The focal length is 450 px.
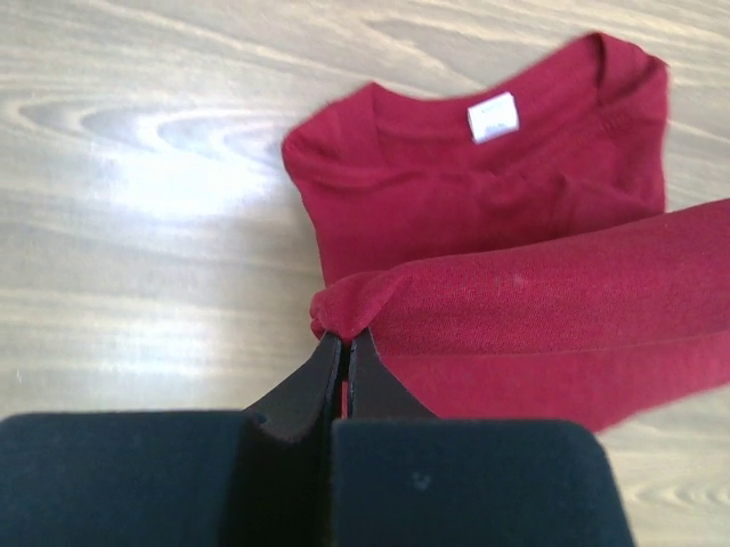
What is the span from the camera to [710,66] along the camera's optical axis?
293mm

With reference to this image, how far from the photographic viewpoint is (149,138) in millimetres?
232

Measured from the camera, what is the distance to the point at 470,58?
0.852ft

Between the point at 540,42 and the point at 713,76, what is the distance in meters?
0.129

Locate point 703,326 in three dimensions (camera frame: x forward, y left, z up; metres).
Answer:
(0.157, -0.119, -0.017)

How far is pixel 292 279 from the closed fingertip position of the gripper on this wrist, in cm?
11.7

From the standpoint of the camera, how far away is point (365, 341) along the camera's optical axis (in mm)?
126

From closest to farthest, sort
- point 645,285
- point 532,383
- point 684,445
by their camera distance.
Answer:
point 645,285, point 532,383, point 684,445

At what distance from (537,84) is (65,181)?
0.889ft

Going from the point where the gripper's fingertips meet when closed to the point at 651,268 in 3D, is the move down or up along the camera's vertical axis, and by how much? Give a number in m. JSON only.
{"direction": "up", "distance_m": 0.022}

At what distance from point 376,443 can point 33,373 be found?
278 millimetres

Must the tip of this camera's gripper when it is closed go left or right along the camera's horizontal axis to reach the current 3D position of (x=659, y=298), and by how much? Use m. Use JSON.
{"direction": "right", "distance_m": 0.103}

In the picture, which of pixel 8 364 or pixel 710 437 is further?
pixel 710 437

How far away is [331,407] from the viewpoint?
3.32 inches

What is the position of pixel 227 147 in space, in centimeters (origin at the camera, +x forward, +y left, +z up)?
(24.1, 7.6, 7.1)

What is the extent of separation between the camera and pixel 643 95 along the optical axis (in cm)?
26.7

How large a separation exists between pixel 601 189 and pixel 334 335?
0.220 metres

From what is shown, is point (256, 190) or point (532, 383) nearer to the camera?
point (256, 190)

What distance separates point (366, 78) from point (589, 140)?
143 millimetres

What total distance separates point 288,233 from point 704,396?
0.331 meters

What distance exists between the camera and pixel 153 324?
24.7 cm

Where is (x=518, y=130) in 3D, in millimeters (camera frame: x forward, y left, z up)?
(267, -90, 89)

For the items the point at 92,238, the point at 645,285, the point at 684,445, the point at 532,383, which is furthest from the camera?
the point at 684,445

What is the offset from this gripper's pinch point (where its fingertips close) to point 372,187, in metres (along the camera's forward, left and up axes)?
(0.101, -0.009, 0.070)

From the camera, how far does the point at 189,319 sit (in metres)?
0.251

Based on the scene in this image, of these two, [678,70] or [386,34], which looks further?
[678,70]

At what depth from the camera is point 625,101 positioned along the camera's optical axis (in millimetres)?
269
